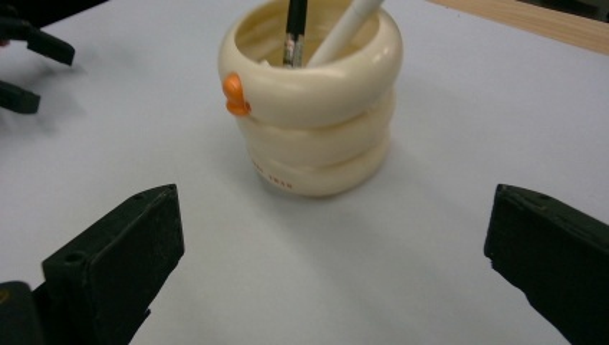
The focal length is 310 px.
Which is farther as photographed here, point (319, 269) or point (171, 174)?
point (171, 174)

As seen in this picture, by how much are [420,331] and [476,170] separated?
0.12 metres

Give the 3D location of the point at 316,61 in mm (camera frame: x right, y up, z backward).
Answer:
(7, 62, -175)

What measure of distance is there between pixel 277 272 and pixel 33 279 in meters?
0.16

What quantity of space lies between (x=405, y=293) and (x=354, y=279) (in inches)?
1.15

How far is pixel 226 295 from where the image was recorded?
183 millimetres

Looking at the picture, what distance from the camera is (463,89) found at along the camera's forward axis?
0.27 metres

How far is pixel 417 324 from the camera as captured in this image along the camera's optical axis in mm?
163

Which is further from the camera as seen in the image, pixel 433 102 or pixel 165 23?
pixel 165 23

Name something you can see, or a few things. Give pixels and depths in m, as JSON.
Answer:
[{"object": "cup", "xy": [316, 122], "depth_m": 0.155}]

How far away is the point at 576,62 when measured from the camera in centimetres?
27.0

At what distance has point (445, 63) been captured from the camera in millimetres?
289

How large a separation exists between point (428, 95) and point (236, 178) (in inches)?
6.91

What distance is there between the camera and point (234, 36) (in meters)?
0.17

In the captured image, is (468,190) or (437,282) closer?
(437,282)

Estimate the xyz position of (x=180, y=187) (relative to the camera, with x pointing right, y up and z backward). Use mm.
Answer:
(-93, -12, -235)

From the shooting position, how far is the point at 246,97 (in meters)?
0.15

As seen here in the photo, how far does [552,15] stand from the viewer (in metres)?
0.35
